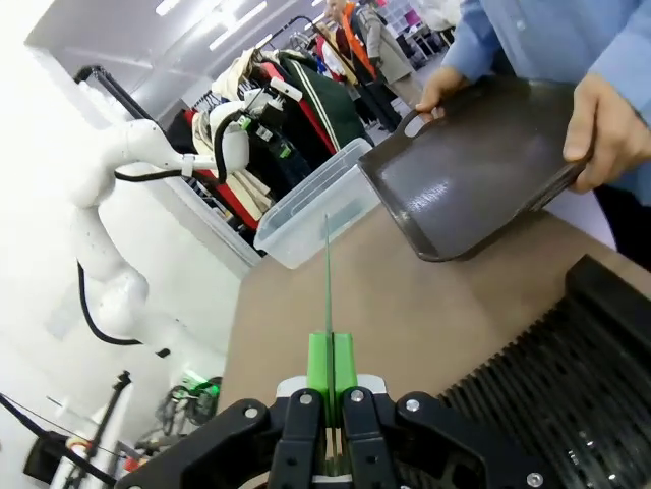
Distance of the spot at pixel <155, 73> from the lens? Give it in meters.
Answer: It's roughly 3.795 m from the lens.
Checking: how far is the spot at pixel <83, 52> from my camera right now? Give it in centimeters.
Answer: Close to 207.8 cm.
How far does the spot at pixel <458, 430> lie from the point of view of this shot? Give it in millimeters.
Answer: About 95 mm from the camera.
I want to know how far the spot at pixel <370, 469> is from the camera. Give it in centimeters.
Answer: It's 8.1 cm away.
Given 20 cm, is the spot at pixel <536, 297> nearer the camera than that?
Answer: no
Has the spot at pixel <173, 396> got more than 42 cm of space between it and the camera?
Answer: yes
